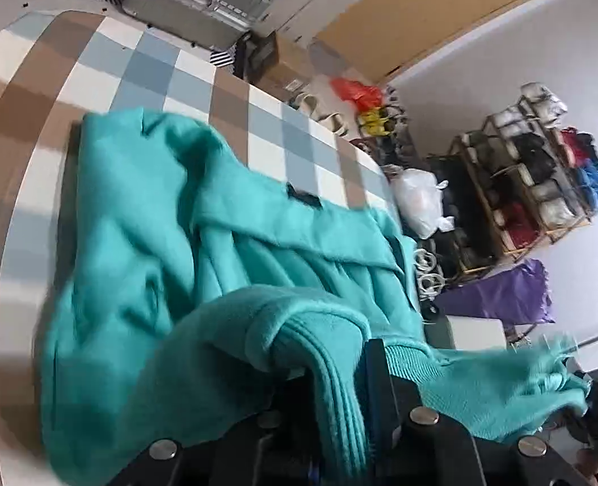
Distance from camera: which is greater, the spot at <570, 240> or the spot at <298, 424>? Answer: spot at <570, 240>
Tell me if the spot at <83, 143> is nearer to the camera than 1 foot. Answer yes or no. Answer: Yes
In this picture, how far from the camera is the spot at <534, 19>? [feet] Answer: 4.5
